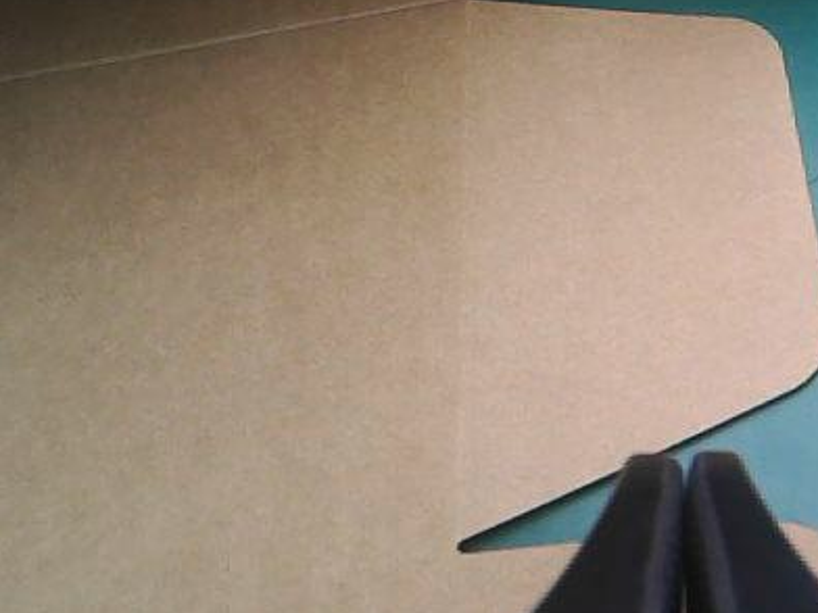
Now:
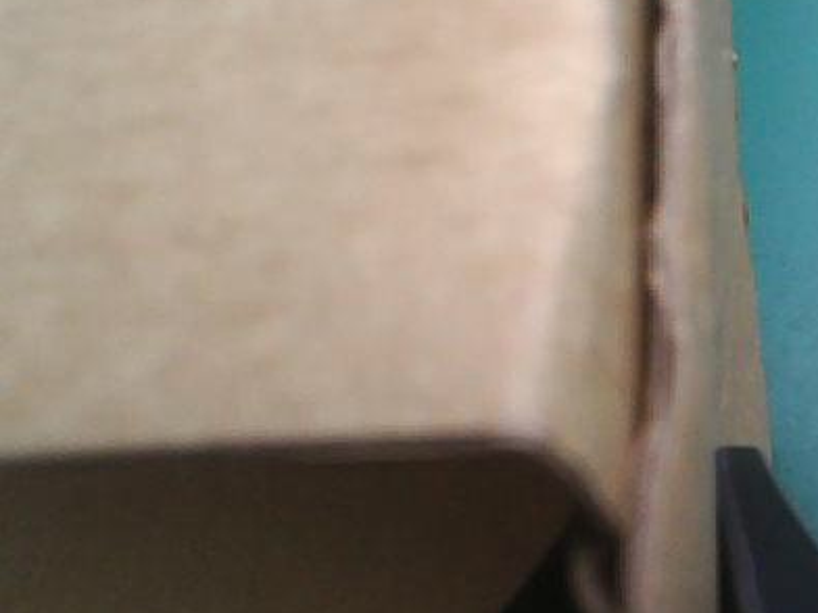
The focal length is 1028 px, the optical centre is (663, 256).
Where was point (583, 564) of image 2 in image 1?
on the gripper
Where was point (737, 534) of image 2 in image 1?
on the gripper
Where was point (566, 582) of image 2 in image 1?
on the gripper
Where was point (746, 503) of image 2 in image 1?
on the gripper
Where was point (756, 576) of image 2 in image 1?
on the gripper
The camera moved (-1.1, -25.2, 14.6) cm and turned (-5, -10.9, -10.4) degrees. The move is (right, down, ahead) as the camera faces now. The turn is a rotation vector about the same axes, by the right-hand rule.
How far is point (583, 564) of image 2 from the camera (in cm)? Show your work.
Match in image 1: it moves with the camera, so can't triangulate
Depth by eye ≈ 9.2 cm
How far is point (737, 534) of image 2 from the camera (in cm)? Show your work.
Match in image 1: it moves with the camera, so can't triangulate
Depth by eye ≈ 9.7 cm
